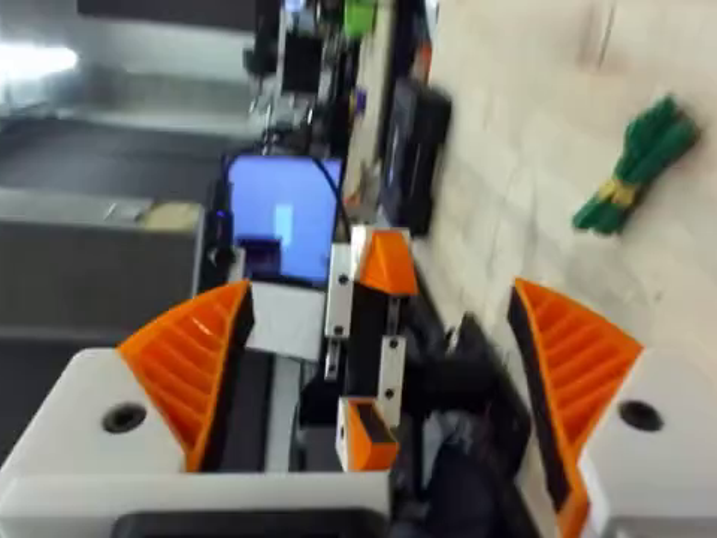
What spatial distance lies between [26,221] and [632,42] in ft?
11.715

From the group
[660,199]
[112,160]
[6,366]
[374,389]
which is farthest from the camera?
[112,160]

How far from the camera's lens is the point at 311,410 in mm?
495

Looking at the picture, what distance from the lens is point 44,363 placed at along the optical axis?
3.268 m

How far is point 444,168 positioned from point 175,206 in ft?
9.712

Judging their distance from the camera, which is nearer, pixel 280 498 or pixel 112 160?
pixel 280 498

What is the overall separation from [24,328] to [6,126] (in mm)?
2939

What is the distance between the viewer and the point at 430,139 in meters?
0.840

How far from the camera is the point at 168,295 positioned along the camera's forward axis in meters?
3.486

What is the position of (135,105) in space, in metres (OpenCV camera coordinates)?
(-2.445, -1.797, 5.996)

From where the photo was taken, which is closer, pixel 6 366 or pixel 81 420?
pixel 81 420

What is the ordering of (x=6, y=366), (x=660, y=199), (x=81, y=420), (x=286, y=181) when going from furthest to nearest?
(x=6, y=366), (x=286, y=181), (x=660, y=199), (x=81, y=420)

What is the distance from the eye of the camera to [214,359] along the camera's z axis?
6.66 inches

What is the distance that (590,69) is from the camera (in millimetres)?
441

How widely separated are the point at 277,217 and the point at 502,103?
116.7 cm

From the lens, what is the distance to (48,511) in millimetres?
113

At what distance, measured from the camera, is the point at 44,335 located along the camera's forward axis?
345.8 centimetres

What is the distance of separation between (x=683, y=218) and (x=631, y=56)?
137mm

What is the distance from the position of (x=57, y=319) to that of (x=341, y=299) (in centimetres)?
357.2

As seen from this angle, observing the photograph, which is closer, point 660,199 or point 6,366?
point 660,199

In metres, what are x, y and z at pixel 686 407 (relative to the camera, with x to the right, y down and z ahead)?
(0.060, 0.025, 0.099)

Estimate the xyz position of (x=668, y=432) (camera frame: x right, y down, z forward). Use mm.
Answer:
(54, 28, 94)

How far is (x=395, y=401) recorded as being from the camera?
44.1 cm
